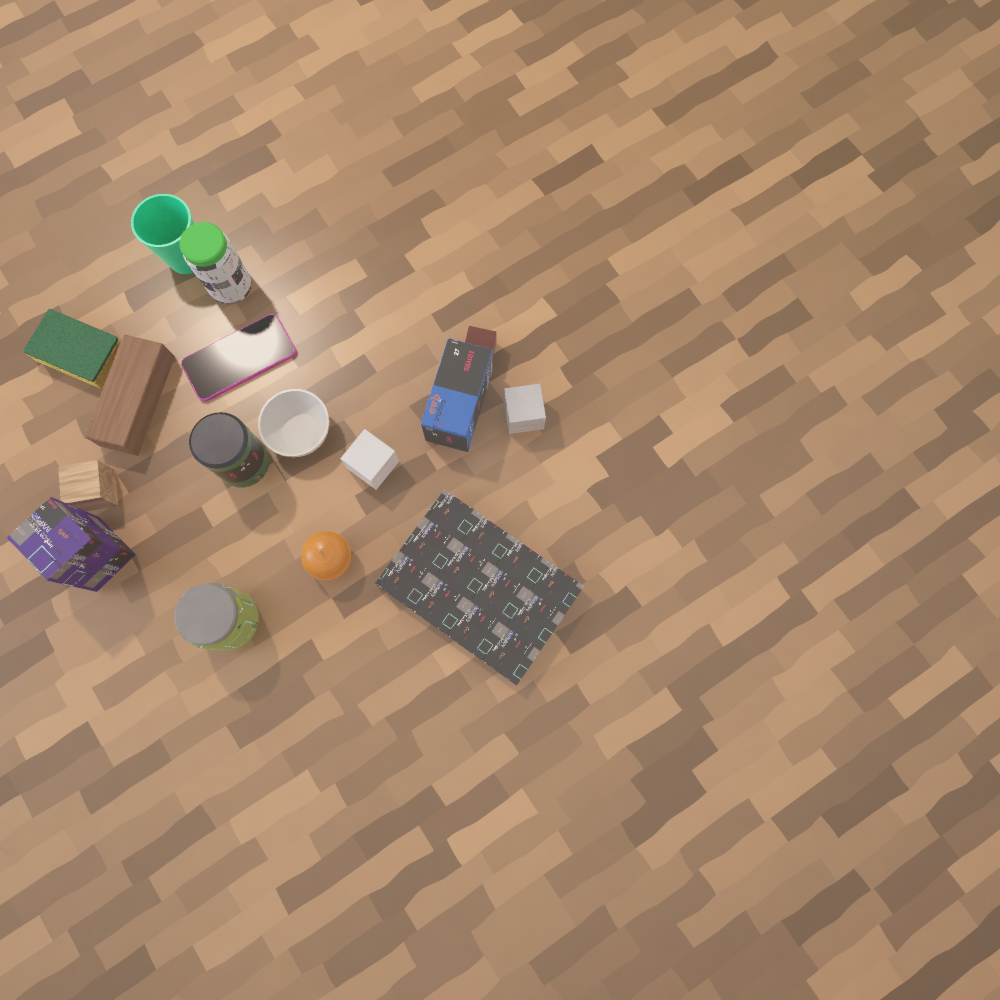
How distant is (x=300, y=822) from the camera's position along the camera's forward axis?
1.014m

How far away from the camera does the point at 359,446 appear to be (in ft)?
3.513

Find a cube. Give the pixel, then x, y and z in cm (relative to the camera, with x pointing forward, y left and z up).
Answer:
(370, 459), at (106.7, 17.2, 5.4)

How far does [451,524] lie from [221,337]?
43.9 centimetres

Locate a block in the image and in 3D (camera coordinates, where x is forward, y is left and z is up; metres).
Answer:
(88, 485), at (1.056, 0.542, 0.019)

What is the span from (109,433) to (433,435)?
0.434 m

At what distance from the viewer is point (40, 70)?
125.6 centimetres

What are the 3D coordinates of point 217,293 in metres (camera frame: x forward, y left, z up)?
(1.132, 0.399, 0.292)

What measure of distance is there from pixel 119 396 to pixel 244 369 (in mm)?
168

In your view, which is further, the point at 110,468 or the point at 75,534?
the point at 110,468

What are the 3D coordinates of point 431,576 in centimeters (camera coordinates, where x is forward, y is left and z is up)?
(106.0, 9.1, -10.1)

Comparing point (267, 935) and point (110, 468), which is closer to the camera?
point (267, 935)

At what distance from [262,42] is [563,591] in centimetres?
98.7

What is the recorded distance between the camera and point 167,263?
3.765 feet

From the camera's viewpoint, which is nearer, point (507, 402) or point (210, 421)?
point (210, 421)

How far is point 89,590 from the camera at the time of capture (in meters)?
1.077

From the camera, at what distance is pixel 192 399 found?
3.733 ft

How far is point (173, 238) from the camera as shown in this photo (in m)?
1.177

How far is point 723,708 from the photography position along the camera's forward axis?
1.050 metres
